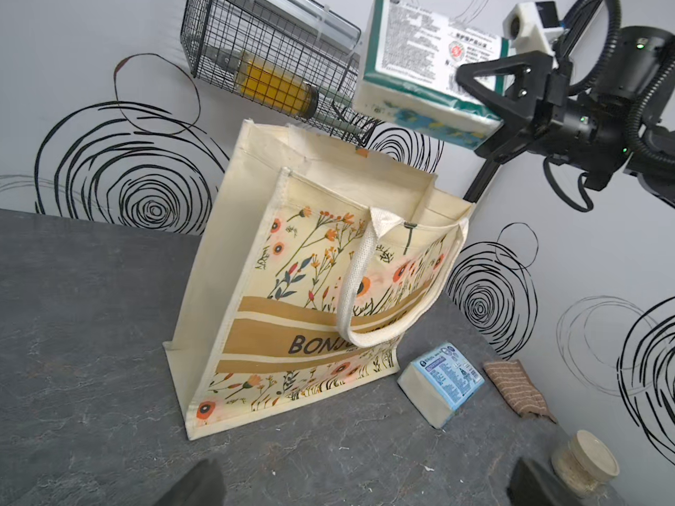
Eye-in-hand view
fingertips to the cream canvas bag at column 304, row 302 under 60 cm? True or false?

True

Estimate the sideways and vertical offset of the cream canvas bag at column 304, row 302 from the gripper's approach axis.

Left: 6.5 cm, then down: 10.1 cm

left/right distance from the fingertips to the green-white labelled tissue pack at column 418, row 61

Right: 4.6 cm

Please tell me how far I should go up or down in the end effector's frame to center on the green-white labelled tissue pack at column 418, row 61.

Up: 10.3 cm

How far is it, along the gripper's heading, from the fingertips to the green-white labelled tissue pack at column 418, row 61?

About 30.6 cm

